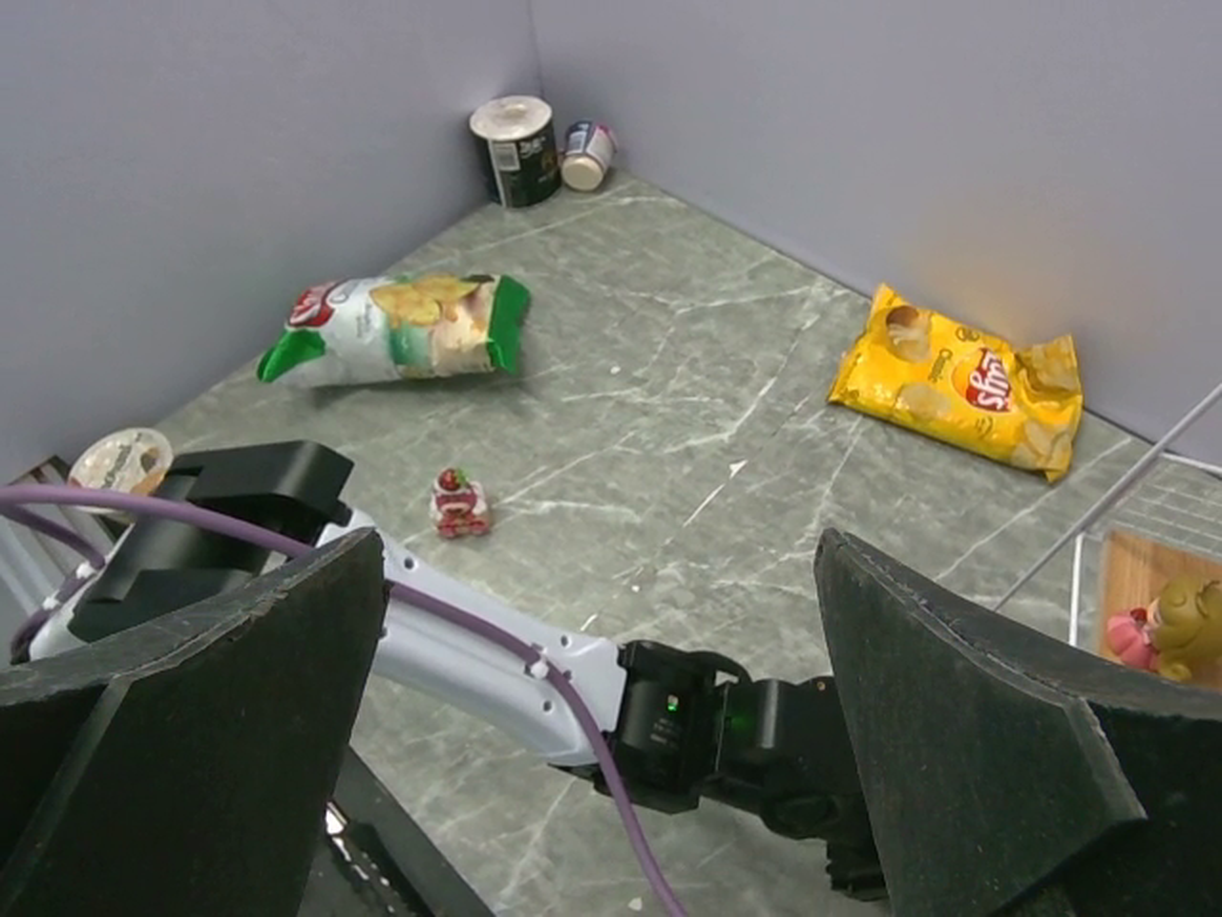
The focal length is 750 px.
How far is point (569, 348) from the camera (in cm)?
84.0
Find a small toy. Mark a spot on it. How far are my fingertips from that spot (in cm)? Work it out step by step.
Where the fingertips would meet: pixel (598, 547), depth ≈ 14.9 cm
Small toy: pixel (461, 511), depth ≈ 68.2 cm
Ahead = object depth - fingertip depth = 68.2 - 14.9 = 53.3 cm
Right of the fingertips ≈ -14.3 cm
Down from the fingertips ≈ 3.3 cm
Straight-line distance = √(ahead² + right² + down²) = √(53.3² + (-14.3)² + 3.3²) = 55.3 cm
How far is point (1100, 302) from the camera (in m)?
0.698
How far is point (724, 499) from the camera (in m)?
0.720
